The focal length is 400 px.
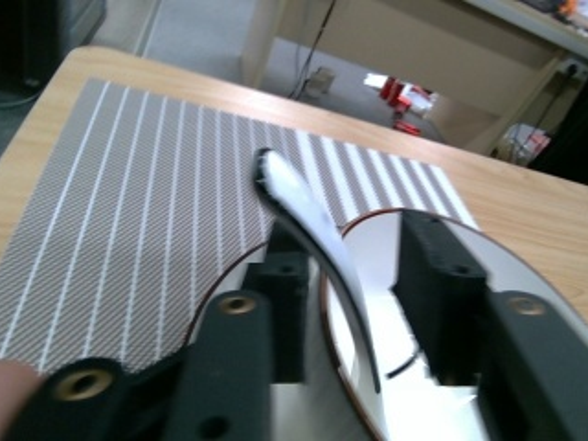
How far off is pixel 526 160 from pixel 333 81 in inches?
43.78

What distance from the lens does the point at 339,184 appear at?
0.961ft

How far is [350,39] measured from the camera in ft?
4.750

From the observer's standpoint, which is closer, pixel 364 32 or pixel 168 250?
pixel 168 250

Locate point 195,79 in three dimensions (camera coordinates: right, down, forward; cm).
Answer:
(-7.9, -11.4, 32.9)

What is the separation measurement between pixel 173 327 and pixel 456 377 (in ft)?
0.411

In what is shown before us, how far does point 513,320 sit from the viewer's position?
0.063 m

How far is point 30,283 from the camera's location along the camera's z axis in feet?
0.542

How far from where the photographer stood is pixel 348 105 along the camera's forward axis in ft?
6.846

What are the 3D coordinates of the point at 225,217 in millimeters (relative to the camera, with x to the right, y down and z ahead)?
(-38, -2, 228)

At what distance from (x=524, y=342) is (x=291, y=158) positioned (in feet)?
0.813

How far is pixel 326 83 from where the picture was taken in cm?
205.0

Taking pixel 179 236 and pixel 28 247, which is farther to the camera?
pixel 179 236

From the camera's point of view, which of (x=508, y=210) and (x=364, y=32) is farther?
(x=364, y=32)

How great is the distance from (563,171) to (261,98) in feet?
4.823

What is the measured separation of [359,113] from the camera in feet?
6.801

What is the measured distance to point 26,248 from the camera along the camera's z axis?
175 mm
